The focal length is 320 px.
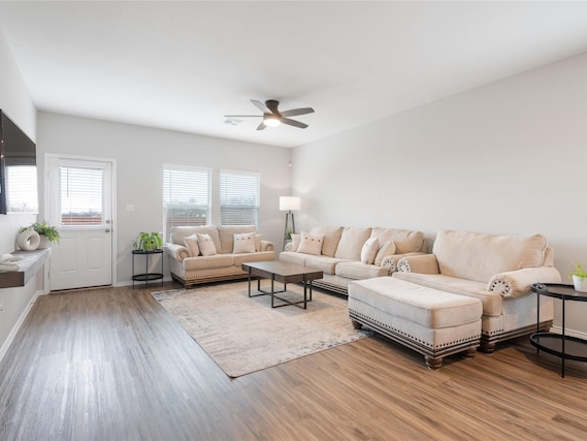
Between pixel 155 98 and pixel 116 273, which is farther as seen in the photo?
pixel 116 273

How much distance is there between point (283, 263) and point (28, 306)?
10.9 ft

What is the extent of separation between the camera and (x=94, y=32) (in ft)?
9.14

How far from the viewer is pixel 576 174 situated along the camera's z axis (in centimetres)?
321

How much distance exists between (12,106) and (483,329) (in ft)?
16.3

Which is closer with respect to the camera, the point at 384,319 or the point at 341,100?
the point at 384,319

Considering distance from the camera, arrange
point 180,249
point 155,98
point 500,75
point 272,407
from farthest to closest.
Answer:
point 180,249 → point 155,98 → point 500,75 → point 272,407

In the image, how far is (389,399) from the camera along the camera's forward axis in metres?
2.17

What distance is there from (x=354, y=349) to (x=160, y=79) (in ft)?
11.8

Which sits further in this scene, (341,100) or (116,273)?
(116,273)

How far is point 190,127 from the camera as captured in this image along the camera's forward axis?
229 inches

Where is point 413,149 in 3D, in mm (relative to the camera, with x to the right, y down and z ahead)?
(1810, -1076, 4875)

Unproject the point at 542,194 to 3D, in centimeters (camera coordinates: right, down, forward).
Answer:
(266, -28, 345)

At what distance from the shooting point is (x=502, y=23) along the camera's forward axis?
2.64 meters

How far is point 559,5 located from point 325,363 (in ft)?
10.9

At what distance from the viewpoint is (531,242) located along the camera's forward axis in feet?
10.6

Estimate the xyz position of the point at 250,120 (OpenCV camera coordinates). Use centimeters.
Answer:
(-71, -165, 531)

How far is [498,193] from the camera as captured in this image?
382cm

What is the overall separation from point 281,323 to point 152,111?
366cm

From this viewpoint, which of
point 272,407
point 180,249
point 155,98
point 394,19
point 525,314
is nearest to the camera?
point 272,407

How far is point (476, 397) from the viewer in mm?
2199

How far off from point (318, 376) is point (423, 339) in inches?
35.3

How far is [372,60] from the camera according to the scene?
329 cm
